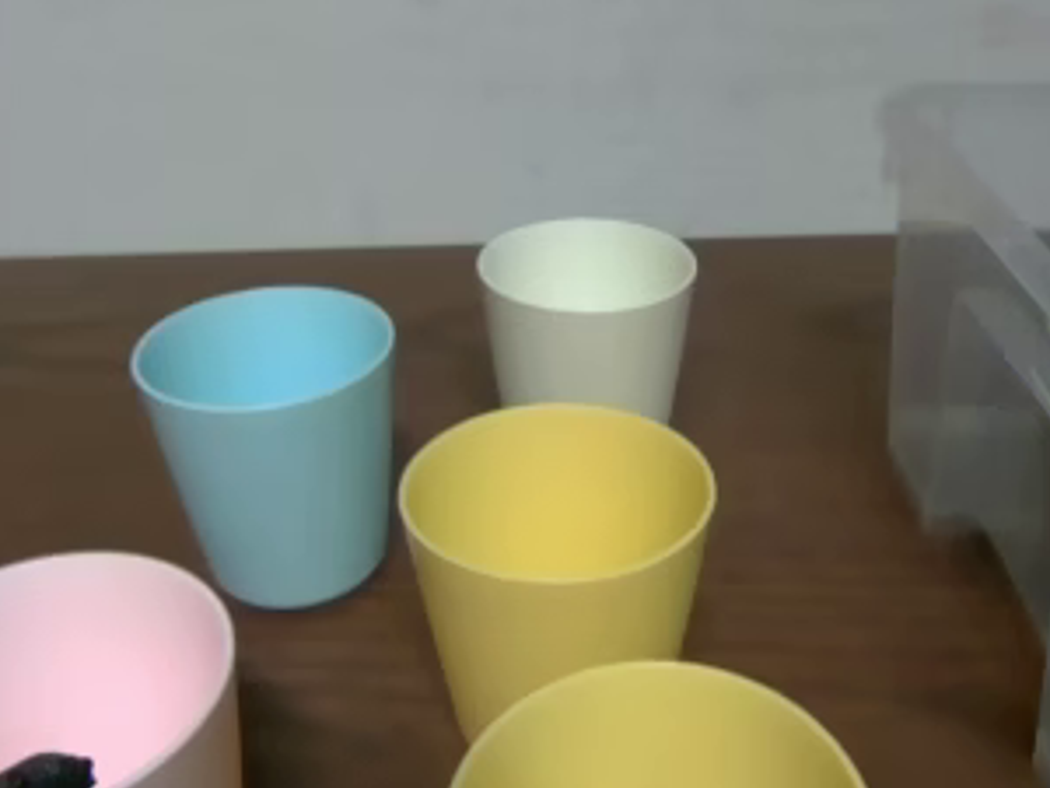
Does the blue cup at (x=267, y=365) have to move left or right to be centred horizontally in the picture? right
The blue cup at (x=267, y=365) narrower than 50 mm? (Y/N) N
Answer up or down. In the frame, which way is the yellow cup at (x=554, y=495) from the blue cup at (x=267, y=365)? down
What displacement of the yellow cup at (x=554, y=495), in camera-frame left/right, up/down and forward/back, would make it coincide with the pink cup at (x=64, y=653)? left 110 mm, down 32 mm, back 60 mm
